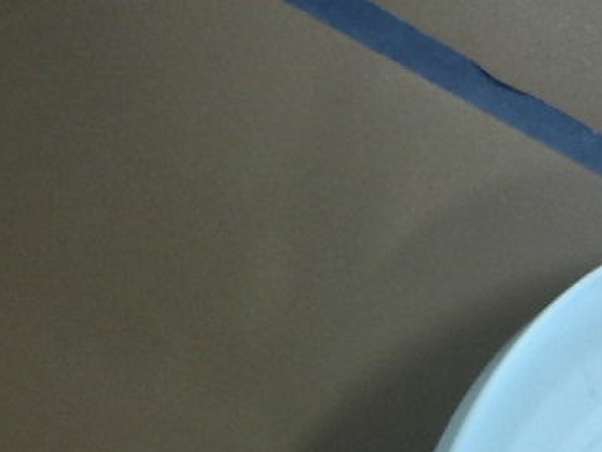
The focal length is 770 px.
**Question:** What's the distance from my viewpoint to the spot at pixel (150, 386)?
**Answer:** 16.8 centimetres

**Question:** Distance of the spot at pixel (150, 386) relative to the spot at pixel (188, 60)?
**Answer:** 7.1 centimetres

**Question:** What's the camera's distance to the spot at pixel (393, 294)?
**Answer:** 18.0 centimetres

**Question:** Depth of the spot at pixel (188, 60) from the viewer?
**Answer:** 17.0 centimetres

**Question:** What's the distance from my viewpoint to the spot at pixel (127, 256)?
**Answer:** 16.7 centimetres

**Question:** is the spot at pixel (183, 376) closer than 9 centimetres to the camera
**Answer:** nope

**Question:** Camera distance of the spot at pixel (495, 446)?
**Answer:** 17.2 centimetres

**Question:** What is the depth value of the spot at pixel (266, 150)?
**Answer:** 17.4 centimetres

